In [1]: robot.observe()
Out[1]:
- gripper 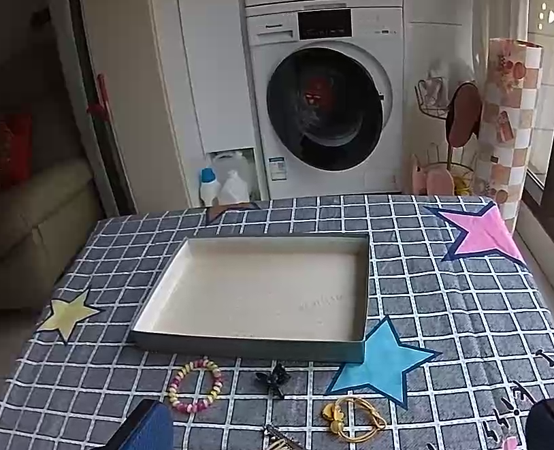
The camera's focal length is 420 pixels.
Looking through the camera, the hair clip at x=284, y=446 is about 0.36 m away.
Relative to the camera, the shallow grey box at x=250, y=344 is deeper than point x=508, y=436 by 0.13 m.
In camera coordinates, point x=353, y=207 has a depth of 0.72 m.
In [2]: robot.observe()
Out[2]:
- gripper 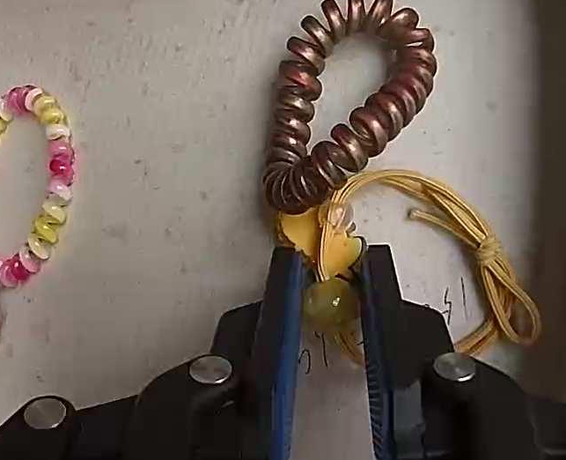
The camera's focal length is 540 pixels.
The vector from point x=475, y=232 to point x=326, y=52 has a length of 0.06 m.
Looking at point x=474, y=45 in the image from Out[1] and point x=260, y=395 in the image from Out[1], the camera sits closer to point x=260, y=395 in the image from Out[1].
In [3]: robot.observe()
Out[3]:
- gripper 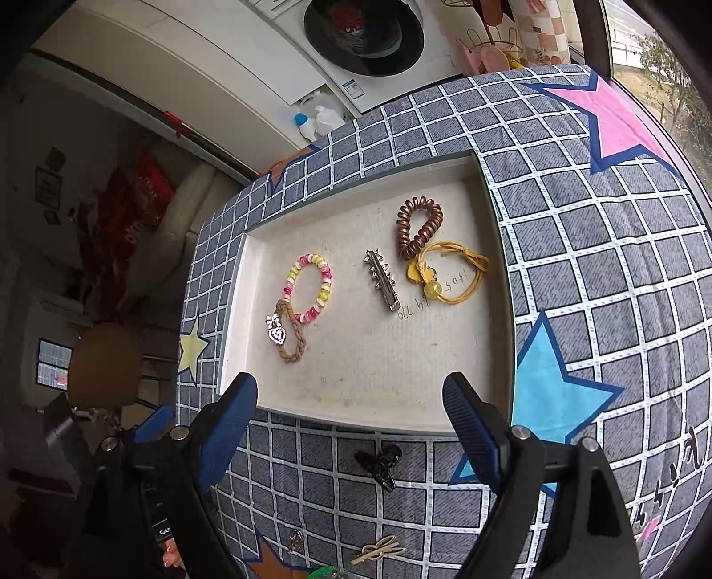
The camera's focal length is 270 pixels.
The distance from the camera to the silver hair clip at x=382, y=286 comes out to 0.22 m.
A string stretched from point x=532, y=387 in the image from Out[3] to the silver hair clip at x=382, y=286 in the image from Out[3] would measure 0.14 m.
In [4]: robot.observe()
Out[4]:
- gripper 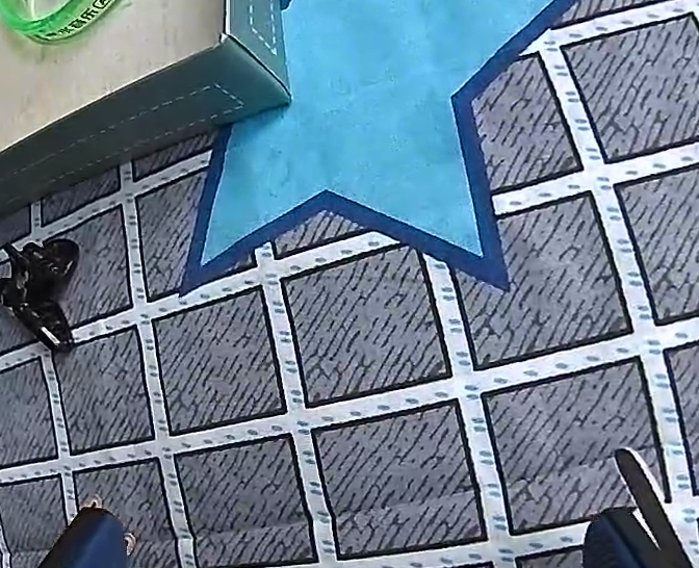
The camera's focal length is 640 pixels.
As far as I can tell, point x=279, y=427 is 0.16 m from the camera.
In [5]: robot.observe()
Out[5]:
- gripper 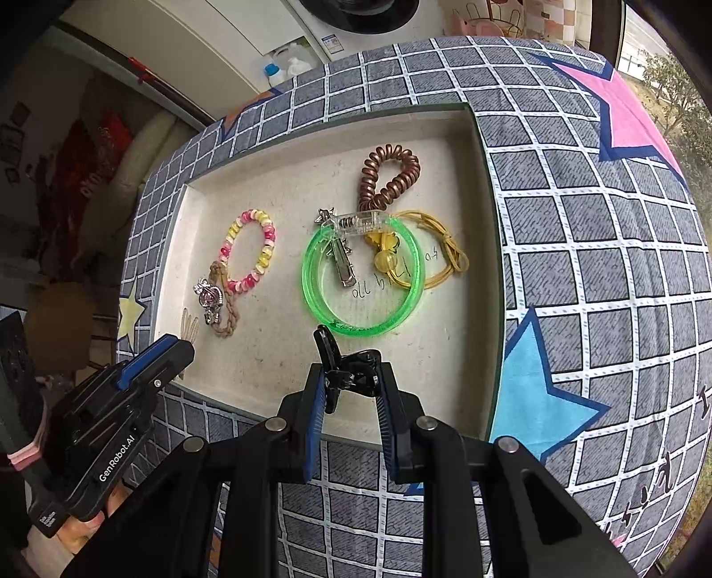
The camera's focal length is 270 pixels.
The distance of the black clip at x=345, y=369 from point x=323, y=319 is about 0.05 m.
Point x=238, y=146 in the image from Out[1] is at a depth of 1.79 m.
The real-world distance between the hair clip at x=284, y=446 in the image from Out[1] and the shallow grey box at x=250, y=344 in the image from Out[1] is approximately 0.13 m.
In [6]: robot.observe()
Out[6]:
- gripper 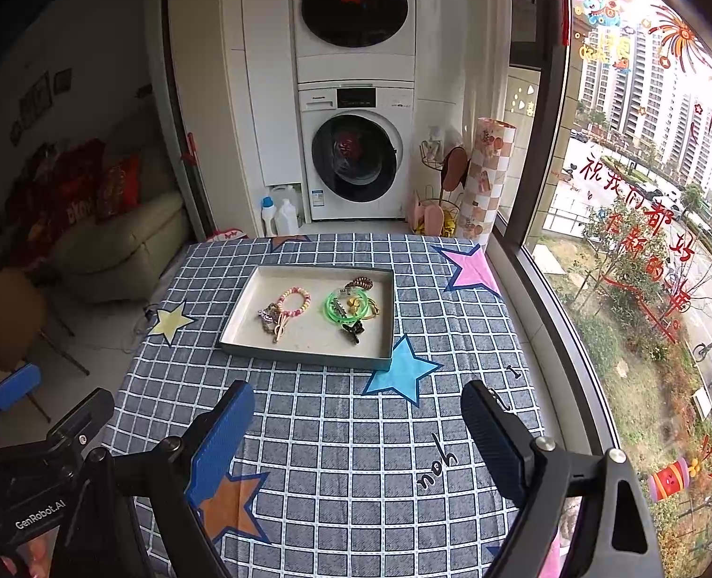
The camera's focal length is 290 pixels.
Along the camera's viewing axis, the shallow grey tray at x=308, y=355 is 0.43 m out.
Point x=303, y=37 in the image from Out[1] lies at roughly 1.48 m from the camera.
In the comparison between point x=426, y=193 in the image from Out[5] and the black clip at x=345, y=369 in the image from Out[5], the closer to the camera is the black clip at x=345, y=369 in the image from Out[5].
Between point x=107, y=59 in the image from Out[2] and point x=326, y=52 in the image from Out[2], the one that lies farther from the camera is point x=107, y=59 in the image from Out[2].
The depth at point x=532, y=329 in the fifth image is 0.13 m.
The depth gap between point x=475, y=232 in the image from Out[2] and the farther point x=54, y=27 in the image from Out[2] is 0.07 m.
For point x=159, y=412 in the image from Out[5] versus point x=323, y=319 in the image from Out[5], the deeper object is point x=159, y=412 in the image from Out[5].
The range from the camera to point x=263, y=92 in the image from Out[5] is 0.27 m.
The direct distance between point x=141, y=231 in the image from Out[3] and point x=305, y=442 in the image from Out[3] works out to 2.18 m.
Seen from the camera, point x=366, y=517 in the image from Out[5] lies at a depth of 0.15 m.
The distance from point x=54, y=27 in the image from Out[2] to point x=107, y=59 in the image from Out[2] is 0.04 m.
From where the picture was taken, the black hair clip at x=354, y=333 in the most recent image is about 0.48 m away.
